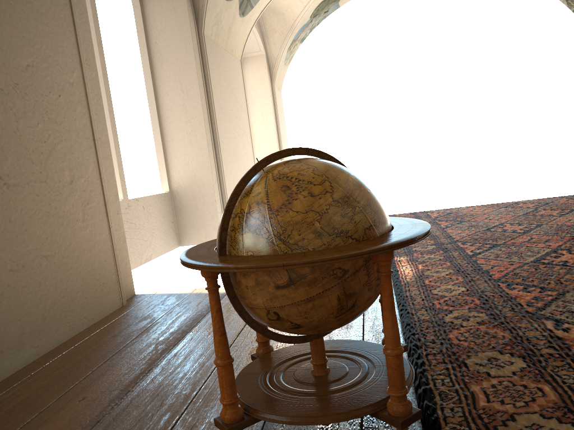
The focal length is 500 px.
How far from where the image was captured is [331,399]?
2.35 metres

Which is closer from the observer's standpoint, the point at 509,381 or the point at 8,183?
the point at 509,381

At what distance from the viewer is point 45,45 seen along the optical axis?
4841mm

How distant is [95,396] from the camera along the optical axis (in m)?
3.32

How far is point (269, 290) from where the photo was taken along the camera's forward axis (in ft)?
7.26

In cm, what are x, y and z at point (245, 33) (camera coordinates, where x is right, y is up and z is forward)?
(-106, 489, 1267)

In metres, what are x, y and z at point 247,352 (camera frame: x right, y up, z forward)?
(-0.30, -0.97, 3.77)

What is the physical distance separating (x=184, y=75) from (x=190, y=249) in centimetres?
782

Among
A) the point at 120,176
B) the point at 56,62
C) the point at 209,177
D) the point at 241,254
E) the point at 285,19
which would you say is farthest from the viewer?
the point at 285,19

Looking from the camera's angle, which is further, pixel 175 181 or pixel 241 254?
pixel 175 181

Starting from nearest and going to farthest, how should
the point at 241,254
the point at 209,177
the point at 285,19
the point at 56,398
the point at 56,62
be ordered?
the point at 241,254 < the point at 56,398 < the point at 56,62 < the point at 209,177 < the point at 285,19

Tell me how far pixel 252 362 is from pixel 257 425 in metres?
0.37

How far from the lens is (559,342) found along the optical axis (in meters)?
3.15

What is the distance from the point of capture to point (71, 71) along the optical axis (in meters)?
5.23

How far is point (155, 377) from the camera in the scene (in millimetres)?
3504

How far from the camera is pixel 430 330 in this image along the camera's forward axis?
3.66 m

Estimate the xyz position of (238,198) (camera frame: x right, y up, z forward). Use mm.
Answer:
(-229, 125, 2343)

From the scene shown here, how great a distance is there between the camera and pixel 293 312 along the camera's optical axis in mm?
2246

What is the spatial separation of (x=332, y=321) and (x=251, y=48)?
16.0 meters

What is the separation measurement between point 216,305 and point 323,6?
55.4 feet

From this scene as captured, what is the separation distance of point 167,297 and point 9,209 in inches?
86.5

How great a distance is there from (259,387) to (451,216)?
7437 millimetres

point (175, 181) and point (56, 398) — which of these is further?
point (175, 181)
